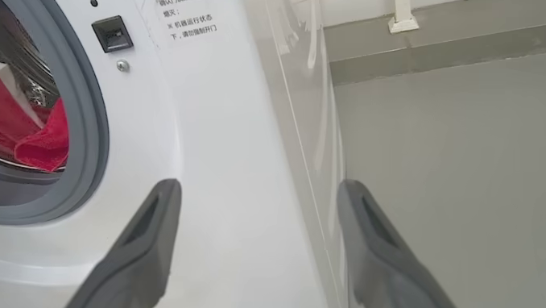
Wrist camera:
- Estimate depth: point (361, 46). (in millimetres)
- About 972 millimetres.
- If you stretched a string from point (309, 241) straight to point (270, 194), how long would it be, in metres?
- About 0.059 metres.
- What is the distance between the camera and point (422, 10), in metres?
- About 1.042 metres.
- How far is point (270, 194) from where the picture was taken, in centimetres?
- About 29.2 centimetres.
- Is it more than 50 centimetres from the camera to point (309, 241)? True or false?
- False.
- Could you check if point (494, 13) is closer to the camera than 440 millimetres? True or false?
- False.
